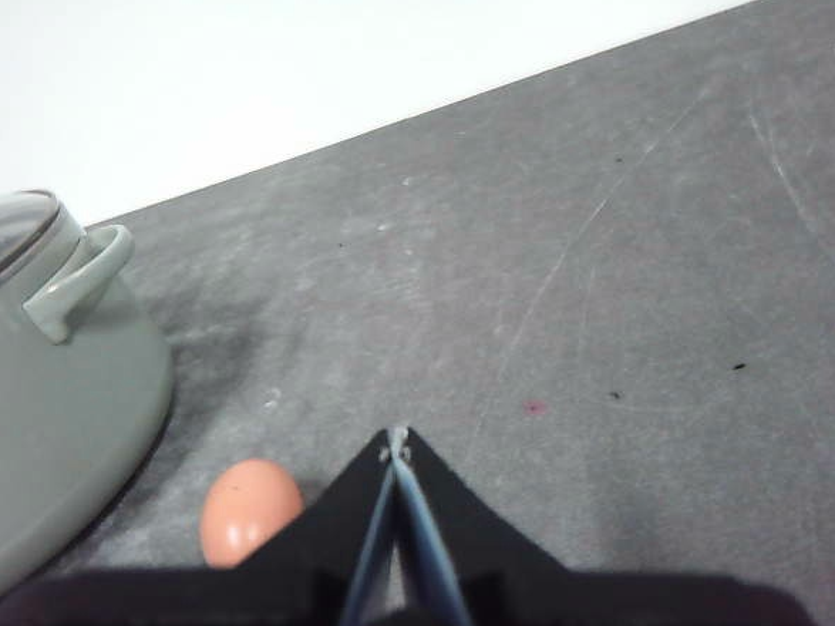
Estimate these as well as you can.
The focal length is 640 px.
- What is the lateral distance, with direction, from the gripper tips to the pot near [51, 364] (mm)? No need to be exact.
- left 160 mm
- What vertical correction in the tool frame aligns the tool tip with the egg (mm)? No need to be exact.
- down 91 mm
- My fingers vs the egg: how far apart, left to right (mm)? No need to be exact.
- left 58 mm
